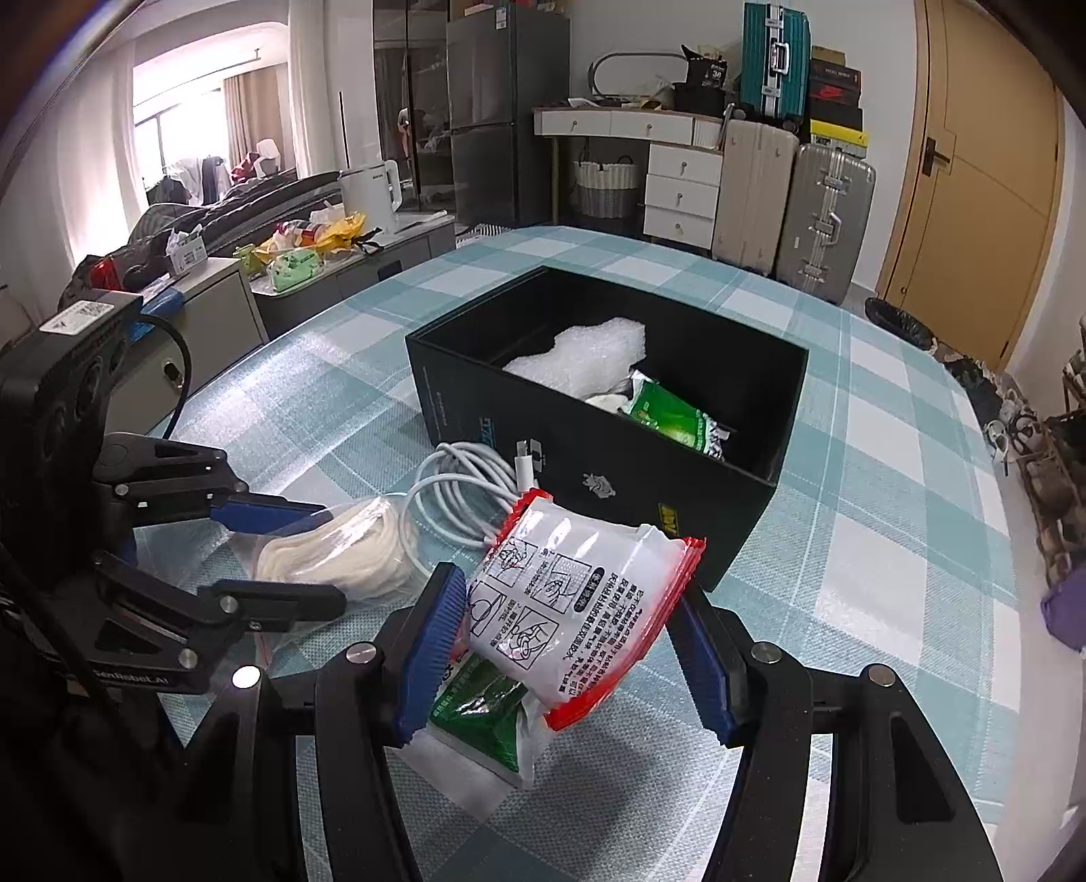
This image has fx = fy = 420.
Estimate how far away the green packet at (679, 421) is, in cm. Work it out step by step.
Actual size ≈ 5.4 cm
Opposite edges: (633, 393), (722, 448)
Size in pixels = √((722 - 633)² + (448 - 393)²) = 105 px
Depth = focal length × actual size / size in pixels = 420 × 5.4 / 105 = 21.6 cm
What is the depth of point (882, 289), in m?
1.55
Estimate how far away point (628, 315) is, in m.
0.24
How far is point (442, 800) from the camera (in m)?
0.11
